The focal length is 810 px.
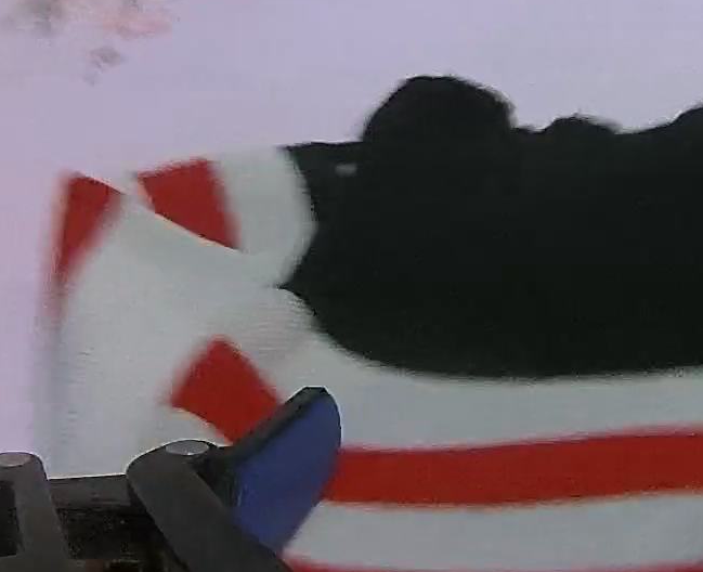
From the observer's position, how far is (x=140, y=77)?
283mm

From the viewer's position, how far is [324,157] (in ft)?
0.715

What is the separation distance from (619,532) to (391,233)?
0.299 feet

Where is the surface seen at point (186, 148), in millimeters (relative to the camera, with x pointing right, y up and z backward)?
(-52, 41, -247)

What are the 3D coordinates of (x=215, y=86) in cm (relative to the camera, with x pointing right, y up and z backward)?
(-4.9, 6.8, -27.6)

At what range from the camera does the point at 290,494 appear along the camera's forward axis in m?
0.126

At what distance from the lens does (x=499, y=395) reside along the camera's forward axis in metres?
0.163

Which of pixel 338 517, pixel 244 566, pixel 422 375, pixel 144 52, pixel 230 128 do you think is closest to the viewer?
pixel 244 566

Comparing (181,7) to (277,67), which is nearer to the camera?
(277,67)

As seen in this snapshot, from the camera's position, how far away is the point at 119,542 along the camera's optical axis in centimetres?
10.0

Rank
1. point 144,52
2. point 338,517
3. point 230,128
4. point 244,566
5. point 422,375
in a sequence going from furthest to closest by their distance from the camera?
1. point 144,52
2. point 230,128
3. point 422,375
4. point 338,517
5. point 244,566

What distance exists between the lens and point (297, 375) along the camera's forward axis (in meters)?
0.169

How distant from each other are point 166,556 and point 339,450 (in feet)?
0.200

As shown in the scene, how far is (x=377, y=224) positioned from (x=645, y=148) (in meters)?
0.093

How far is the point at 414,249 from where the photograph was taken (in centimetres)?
19.3

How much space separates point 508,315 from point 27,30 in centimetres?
24.5

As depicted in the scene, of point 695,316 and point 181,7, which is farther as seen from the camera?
point 181,7

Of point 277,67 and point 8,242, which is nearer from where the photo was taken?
point 8,242

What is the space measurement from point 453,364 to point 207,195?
7.9cm

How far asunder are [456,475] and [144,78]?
0.195 meters

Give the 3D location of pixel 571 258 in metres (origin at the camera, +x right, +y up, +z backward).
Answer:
(0.052, 0.006, -0.189)

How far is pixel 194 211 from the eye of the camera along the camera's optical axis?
20.2 cm

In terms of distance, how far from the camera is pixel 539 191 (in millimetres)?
208
